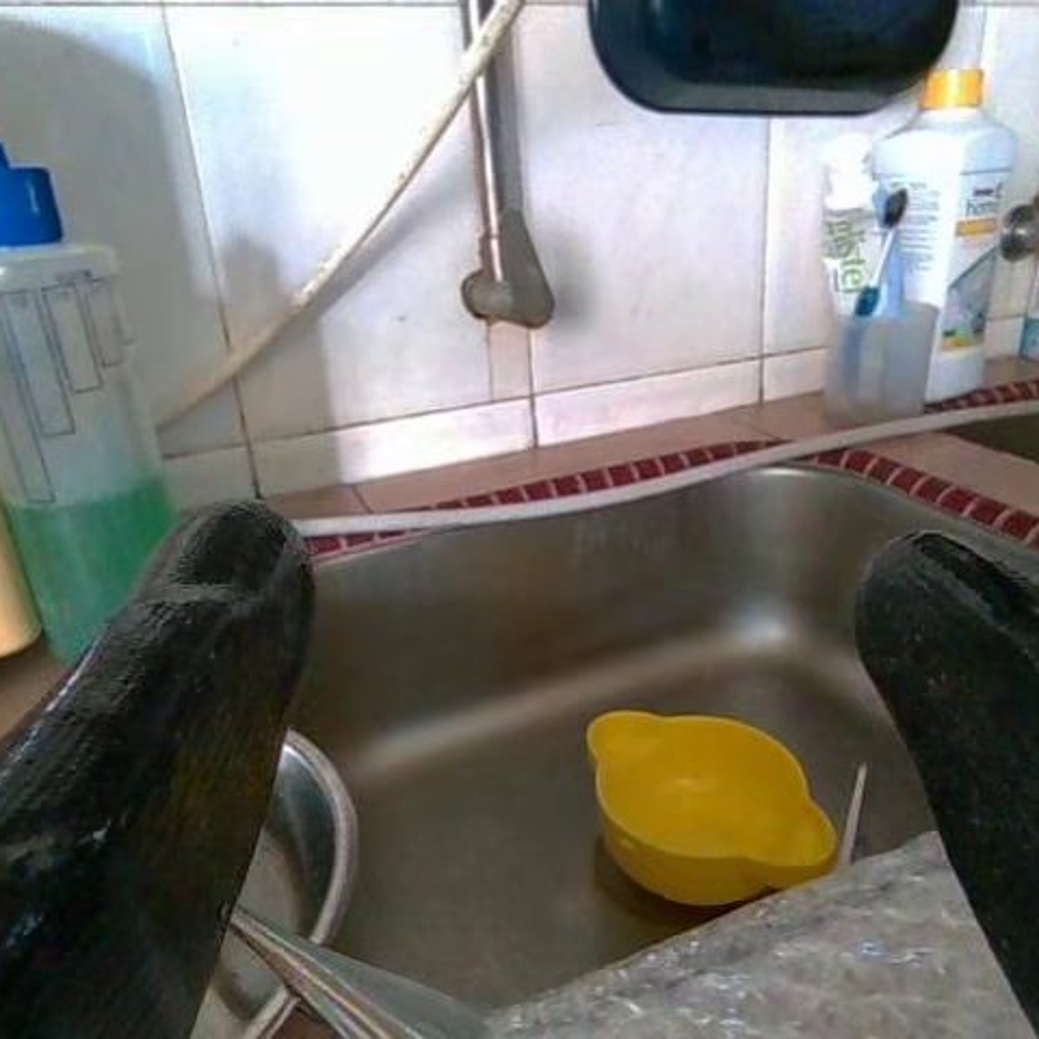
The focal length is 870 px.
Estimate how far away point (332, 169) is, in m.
0.498
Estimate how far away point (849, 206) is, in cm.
53.5
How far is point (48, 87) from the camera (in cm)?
43.3
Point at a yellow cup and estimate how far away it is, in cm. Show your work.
Location: (700, 804)
Edge pixels: (600, 808), (819, 808)
Size in the image = 819 − 600 = 219 px
Physical size ≈ 10.5 cm
Distance from the camera = focal length × physical size / size in the image = 870 × 10.5 / 219 = 41.7 cm
